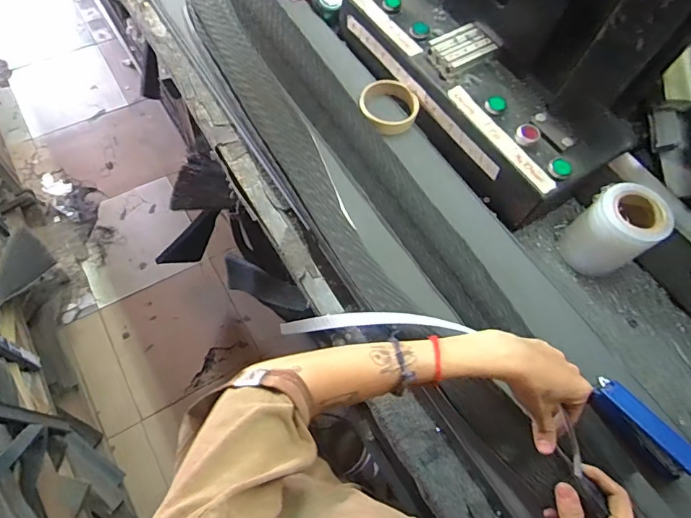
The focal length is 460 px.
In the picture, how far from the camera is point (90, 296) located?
1586 mm

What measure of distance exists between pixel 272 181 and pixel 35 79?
215.5 centimetres

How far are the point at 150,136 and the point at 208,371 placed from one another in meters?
1.083

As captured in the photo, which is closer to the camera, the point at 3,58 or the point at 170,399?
the point at 170,399

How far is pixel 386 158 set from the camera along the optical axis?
2.153 feet

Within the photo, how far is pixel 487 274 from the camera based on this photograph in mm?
590

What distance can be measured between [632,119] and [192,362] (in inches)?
53.77

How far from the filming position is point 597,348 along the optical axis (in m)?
0.586

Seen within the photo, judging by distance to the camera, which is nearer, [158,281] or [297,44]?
[297,44]

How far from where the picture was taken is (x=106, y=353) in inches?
58.89

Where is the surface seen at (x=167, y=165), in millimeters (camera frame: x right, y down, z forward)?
(-762, -400, 1887)

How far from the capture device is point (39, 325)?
124.9 centimetres

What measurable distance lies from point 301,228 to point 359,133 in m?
0.168

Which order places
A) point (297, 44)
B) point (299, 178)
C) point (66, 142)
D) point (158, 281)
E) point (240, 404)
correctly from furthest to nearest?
point (66, 142), point (158, 281), point (297, 44), point (299, 178), point (240, 404)

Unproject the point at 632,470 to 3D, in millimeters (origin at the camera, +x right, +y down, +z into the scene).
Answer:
(306, 228, 526)

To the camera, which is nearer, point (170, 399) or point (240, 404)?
point (240, 404)

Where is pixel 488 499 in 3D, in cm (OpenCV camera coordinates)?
(15.3, 26.1, 51.4)

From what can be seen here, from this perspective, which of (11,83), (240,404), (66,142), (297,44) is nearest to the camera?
(240,404)

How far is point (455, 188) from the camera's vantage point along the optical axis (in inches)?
25.65

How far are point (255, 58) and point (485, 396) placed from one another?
590mm

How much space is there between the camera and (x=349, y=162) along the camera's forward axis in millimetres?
663

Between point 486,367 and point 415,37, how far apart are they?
526 mm

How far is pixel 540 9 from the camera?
62.2cm
